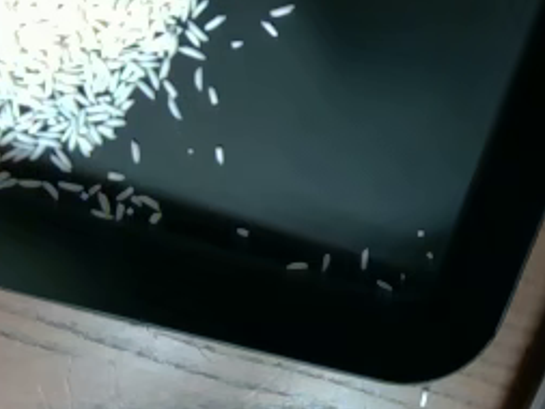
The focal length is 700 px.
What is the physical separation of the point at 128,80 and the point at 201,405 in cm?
10.7

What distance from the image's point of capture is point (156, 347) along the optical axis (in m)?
0.234

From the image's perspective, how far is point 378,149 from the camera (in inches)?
8.24

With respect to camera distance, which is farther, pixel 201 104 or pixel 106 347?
pixel 106 347

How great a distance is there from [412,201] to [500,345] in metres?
0.062

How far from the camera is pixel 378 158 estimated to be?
0.210 meters

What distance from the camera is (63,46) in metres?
0.206

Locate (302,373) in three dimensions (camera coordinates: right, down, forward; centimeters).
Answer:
(1.1, 5.6, 23.5)

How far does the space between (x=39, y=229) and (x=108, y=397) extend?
0.204ft

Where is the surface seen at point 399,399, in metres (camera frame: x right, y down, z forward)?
(0.044, 0.067, 0.236)

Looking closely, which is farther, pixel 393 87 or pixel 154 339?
pixel 154 339

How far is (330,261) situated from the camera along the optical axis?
8.65 inches

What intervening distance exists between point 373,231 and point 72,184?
0.088 m

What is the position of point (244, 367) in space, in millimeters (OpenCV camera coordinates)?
(-8, 53, 235)

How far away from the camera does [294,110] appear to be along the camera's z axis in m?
0.208

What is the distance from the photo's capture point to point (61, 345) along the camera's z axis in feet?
0.772

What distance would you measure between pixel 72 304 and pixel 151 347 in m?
0.053

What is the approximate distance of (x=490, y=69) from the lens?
0.201 meters

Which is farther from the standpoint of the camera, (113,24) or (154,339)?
(154,339)

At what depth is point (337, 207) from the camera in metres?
0.215

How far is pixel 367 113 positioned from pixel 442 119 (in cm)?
2.3
